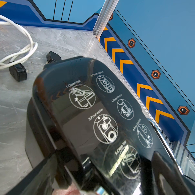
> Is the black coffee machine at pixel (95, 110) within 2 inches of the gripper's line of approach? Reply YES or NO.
YES
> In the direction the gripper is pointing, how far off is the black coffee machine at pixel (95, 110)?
2 centimeters
